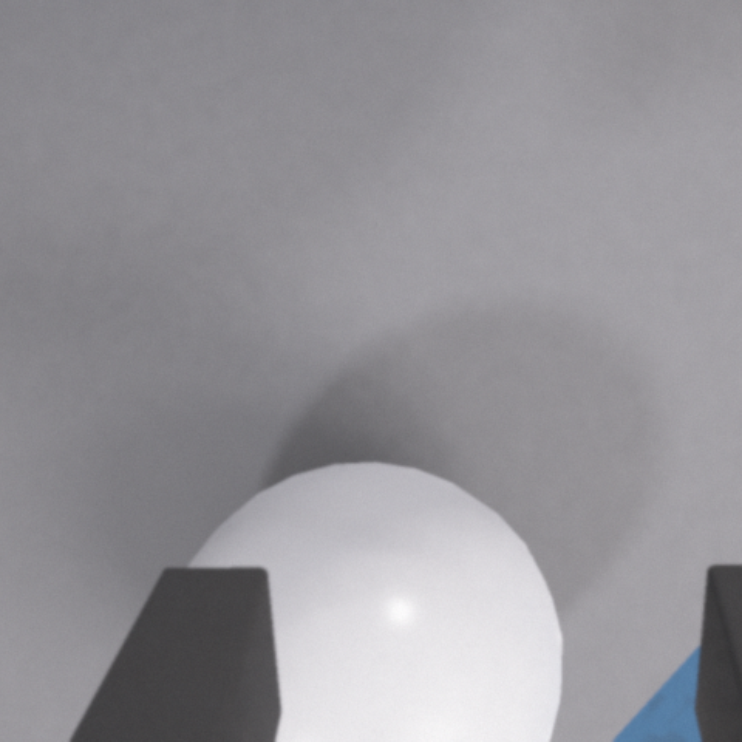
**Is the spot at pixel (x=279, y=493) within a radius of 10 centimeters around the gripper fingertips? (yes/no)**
yes

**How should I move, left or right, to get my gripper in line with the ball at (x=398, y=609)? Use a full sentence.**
The lateral correction needed for the ball at (x=398, y=609) is to the left.

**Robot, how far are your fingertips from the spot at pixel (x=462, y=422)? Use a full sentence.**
The distance separating the spot at pixel (x=462, y=422) from the fingertips is 9.5 centimeters.

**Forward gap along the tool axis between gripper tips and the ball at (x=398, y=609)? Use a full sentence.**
Measured along the approach axis, the fingertips are short of the ball at (x=398, y=609) by 3.9 centimeters.

